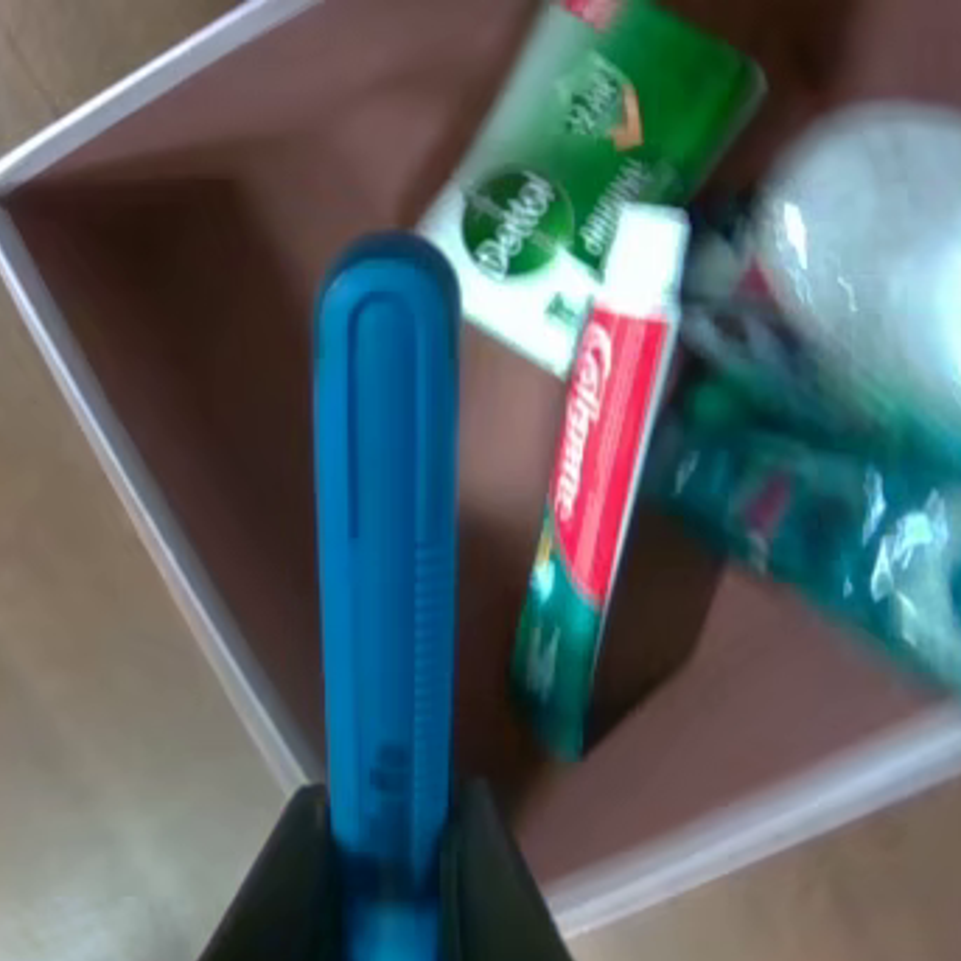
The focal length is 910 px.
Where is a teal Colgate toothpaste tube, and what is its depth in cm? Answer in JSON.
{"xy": [628, 334], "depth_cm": 21.7}
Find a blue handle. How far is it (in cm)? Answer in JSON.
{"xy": [385, 320], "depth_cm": 6.2}
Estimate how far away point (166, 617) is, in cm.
28.5
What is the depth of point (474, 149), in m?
0.230
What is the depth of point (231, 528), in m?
0.224
